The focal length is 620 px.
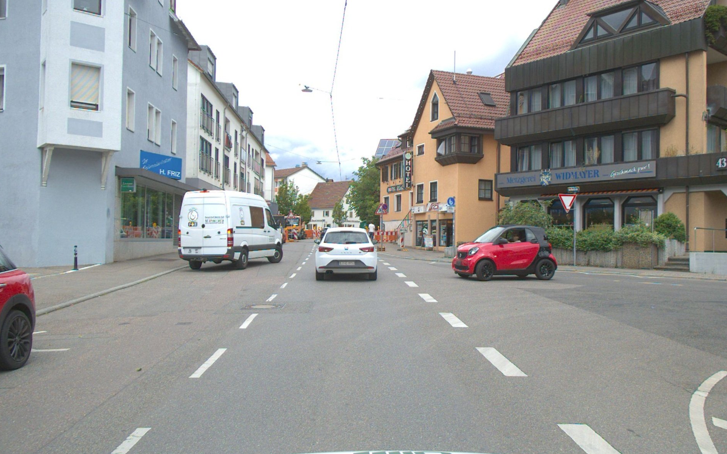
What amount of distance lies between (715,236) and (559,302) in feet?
47.0

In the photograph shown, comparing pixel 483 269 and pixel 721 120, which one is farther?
pixel 721 120

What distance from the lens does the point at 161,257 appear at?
89.2ft

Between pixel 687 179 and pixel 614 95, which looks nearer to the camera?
pixel 687 179

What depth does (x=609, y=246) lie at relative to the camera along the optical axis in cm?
2473

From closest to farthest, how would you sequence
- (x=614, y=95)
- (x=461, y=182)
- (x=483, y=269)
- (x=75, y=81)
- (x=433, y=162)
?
(x=483, y=269) → (x=75, y=81) → (x=614, y=95) → (x=461, y=182) → (x=433, y=162)

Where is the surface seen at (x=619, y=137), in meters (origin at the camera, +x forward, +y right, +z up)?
(28.56, 11.87, 3.97)

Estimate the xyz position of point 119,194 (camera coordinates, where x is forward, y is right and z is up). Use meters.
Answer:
(23.24, -9.14, 1.17)

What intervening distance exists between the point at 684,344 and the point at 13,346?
8325 millimetres

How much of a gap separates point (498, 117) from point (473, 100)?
6.95 feet

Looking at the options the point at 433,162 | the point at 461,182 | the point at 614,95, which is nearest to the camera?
the point at 614,95

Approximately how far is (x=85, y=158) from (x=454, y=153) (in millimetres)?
23374

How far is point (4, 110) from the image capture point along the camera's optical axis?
2147 cm

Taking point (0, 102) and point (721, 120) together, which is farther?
point (721, 120)

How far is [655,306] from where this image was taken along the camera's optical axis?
1174cm

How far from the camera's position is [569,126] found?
30.0m

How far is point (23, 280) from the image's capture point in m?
7.13

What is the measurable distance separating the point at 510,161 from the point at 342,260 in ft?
88.1

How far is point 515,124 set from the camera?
32506 mm

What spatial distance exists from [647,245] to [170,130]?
72.0ft

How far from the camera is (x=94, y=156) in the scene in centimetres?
2201

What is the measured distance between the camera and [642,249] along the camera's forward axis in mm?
23705

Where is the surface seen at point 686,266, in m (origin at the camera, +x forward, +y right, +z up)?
(22.47, 11.79, -1.37)
